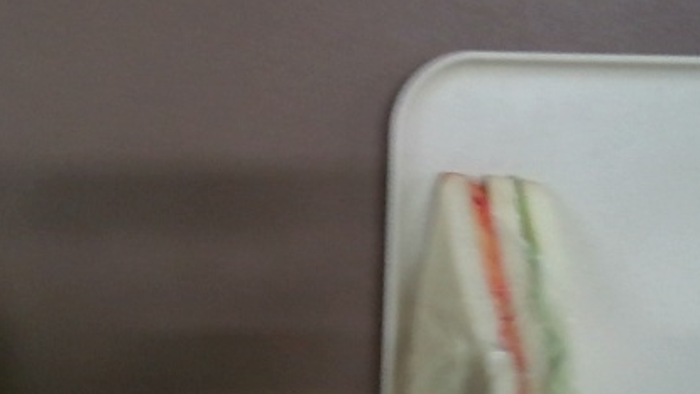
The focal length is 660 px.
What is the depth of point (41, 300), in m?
0.324
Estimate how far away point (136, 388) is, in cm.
33.2
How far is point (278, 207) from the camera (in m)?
0.309
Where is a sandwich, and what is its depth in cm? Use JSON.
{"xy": [487, 391], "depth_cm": 27.0}
